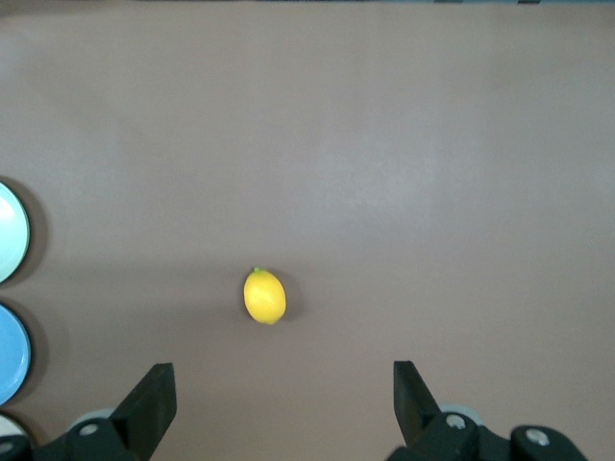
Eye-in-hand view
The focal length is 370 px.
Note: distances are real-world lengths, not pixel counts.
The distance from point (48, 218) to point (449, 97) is 71.1 cm.
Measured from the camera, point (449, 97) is 61.5 cm away.
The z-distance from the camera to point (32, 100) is 63.0 cm.
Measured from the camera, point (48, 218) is 63.5 cm away.
